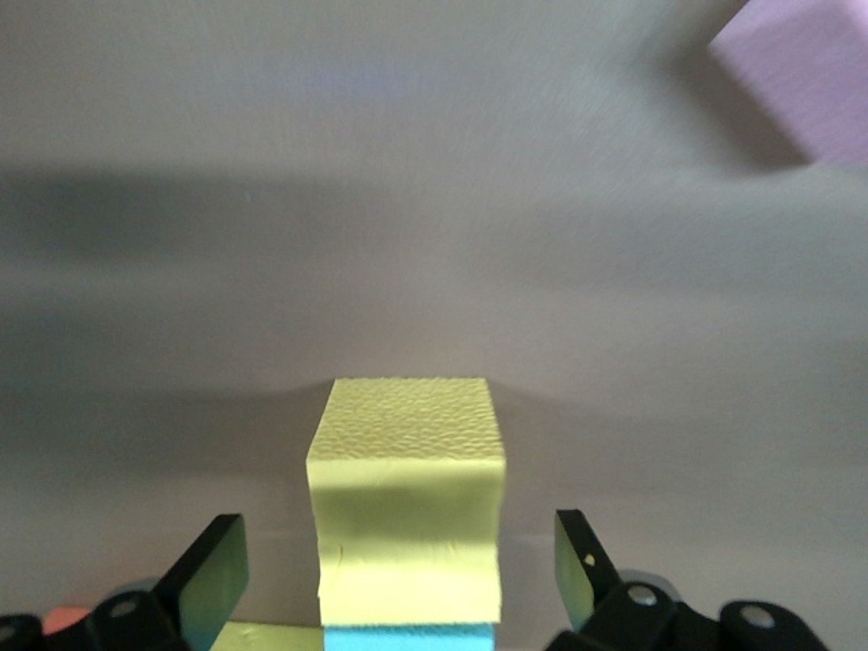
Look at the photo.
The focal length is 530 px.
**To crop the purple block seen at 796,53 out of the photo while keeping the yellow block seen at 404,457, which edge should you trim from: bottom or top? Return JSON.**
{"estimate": "top"}

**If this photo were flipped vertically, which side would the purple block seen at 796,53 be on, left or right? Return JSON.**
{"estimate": "right"}

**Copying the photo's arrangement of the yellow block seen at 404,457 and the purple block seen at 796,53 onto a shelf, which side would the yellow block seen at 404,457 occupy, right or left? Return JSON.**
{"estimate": "left"}

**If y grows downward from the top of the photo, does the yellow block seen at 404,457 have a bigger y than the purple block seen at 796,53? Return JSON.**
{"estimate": "yes"}

